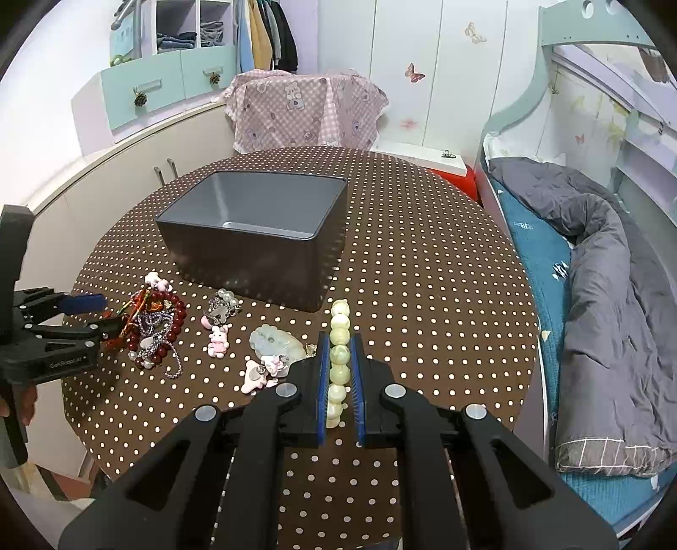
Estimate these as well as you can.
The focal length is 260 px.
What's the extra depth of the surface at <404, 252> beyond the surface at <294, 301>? 5.5cm more distance.
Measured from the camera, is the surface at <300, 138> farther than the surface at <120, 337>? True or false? true
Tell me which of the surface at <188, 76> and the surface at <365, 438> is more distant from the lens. It's the surface at <188, 76>.
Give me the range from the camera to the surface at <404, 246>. Approximately 25.3cm.
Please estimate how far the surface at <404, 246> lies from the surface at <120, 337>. That's roughly 27.7cm.
